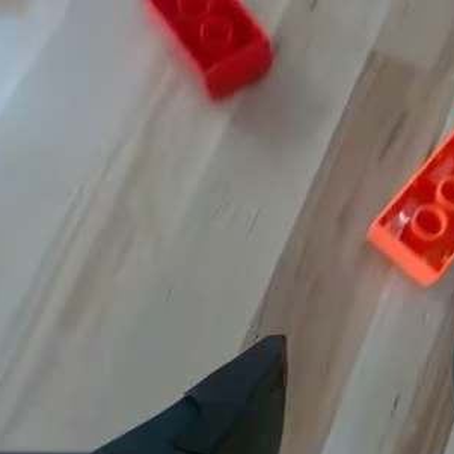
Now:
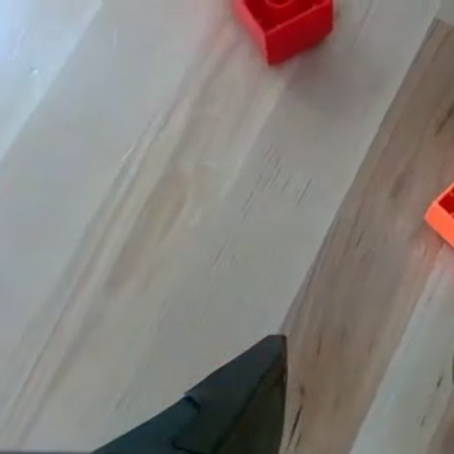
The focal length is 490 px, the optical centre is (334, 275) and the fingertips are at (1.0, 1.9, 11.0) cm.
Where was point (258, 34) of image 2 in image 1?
[197, 73]
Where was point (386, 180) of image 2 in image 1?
[333, 208]
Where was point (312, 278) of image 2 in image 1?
[266, 305]
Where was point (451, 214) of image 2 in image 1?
[392, 234]
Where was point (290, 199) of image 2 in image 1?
[239, 230]
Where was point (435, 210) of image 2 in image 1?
[376, 231]
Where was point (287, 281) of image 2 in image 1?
[241, 309]
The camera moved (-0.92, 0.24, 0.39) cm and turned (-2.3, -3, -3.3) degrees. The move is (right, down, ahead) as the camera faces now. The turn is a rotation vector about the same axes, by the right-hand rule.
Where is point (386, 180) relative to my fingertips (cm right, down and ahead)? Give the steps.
In image 1: (333, 208)
Lens distortion: small
With the camera's turn undone = (333, 208) rotated by (2.3, 3, 3.3) degrees = (363, 189)
Shift in x = 363 − 386 = -23 px
Pixels from centre = 363 − 334 = 29 px
Depth = (focal length × move right − pixels from centre × move ahead) / shift = (490 × (-0.92) − 29 × 0.39) / (-23) = (-450.8 − 11.31) / (-23) = -462.11 / (-23) = 20.1 cm
Right of the camera = (x − centre x) × depth / focal length = (386 − 334) × 20.1 / 490 = 2.1 cm
Down from the camera = (y − centre y) × depth / focal length = (180 − 275) × 20.1 / 490 = -3.9 cm
Offset = (right, down, depth) − fingertips = (2.1, -3.9, 20.1) − (1.0, 1.9, 11.0) = (1.1, -5.8, 9.1) cm
Would the fingertips close on that exact spot? no
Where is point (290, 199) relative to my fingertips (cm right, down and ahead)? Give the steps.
In image 1: (239, 230)
Lens distortion: small
With the camera's turn undone = (239, 230) rotated by (2.3, 3, 3.3) degrees = (268, 206)
Shift in x = 268 − 290 = -22 px
Pixels from centre = 268 − 334 = -66 px
Depth = (focal length × move right − pixels from centre × move ahead) / shift = (490 × (-0.92) − (-66) × 0.39) / (-22) = (-450.8 − (-25.74)) / (-22) = -425.06 / (-22) = 19.3 cm
Right of the camera = (x − centre x) × depth / focal length = (290 − 334) × 19.3 / 490 = -1.7 cm
Down from the camera = (y − centre y) × depth / focal length = (199 − 275) × 19.3 / 490 = -3.0 cm
Offset = (right, down, depth) − fingertips = (-1.7, -3.0, 19.3) − (1.0, 1.9, 11.0) = (-2.7, -4.9, 8.3) cm
Would the fingertips close on that exact spot? no
